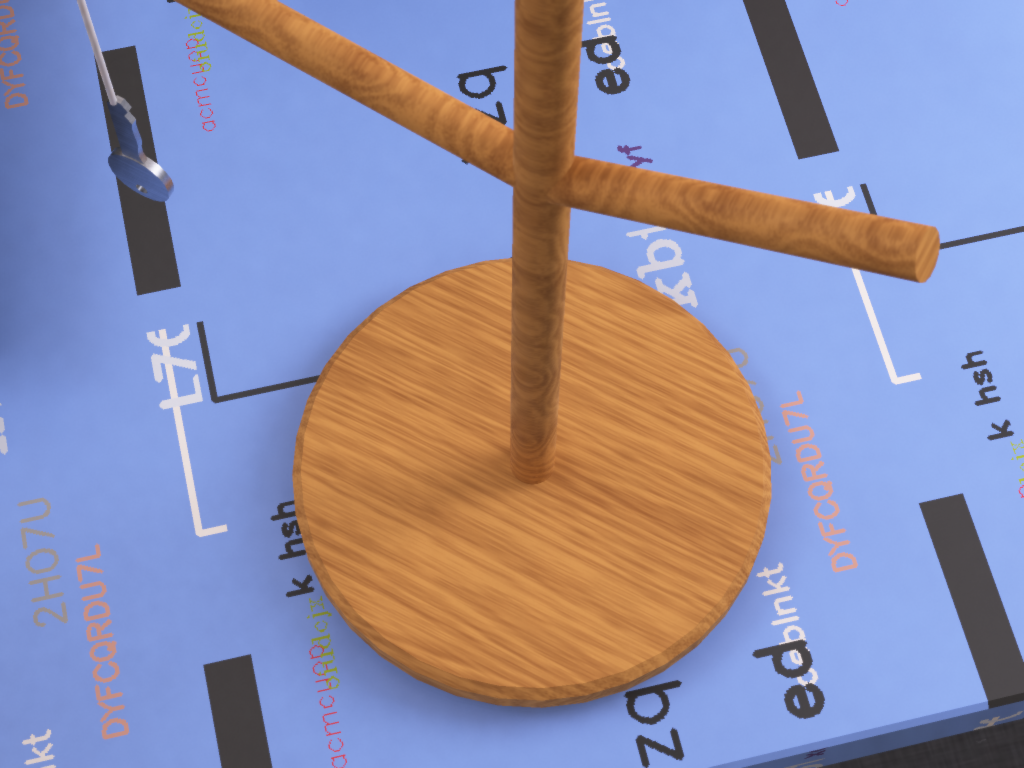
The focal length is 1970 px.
Seen from the camera, the key seen at (134, 158) lies at a depth of 57.8 centimetres.
Looking through the camera, the spot at pixel (306, 52) is about 46.4 centimetres away.
As the crow flies, the key seen at (134, 158) to the spot at pixel (611, 399) is 17.0 centimetres.
Looking through the camera, the spot at pixel (338, 393) is about 63.6 centimetres away.
